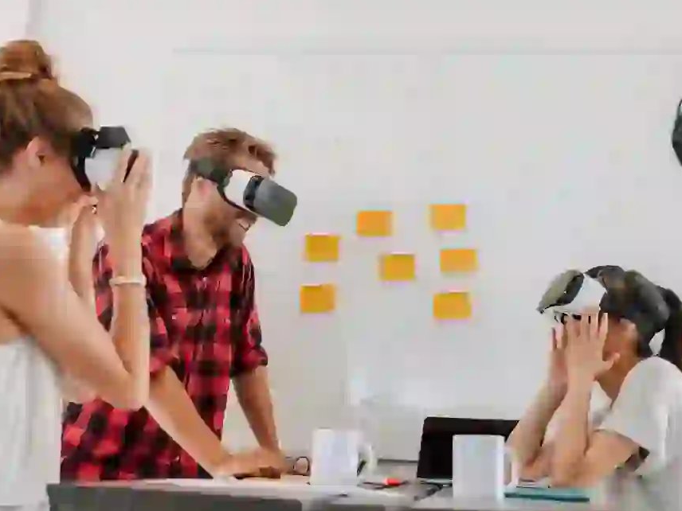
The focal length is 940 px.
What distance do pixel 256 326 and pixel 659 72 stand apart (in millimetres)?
1254

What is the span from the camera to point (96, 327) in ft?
4.96

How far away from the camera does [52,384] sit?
4.93ft

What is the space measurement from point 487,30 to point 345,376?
1015 mm

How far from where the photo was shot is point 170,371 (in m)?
2.01

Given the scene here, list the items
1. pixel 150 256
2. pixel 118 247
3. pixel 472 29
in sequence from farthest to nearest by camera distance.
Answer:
pixel 472 29 → pixel 150 256 → pixel 118 247

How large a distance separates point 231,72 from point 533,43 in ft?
2.75

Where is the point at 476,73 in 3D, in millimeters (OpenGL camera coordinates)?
(367, 495, -2541)

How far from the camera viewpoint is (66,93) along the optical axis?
1598mm

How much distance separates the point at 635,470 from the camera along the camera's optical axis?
175 cm

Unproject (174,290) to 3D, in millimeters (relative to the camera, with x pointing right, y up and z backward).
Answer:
(-385, -82, -2178)

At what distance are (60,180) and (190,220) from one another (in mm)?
645

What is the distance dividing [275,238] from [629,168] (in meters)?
0.97

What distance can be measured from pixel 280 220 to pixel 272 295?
72 cm

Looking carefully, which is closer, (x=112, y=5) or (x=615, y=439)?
(x=615, y=439)

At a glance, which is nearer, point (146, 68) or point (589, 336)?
point (589, 336)

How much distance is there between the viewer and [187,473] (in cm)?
216

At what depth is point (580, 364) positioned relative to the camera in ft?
6.39

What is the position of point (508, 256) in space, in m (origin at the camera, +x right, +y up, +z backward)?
(0.45, 0.00, -2.50)

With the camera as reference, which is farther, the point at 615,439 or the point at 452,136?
the point at 452,136

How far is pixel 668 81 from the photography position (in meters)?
2.46

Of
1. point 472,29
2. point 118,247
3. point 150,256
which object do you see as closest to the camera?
point 118,247

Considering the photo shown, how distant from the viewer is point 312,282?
8.43 feet
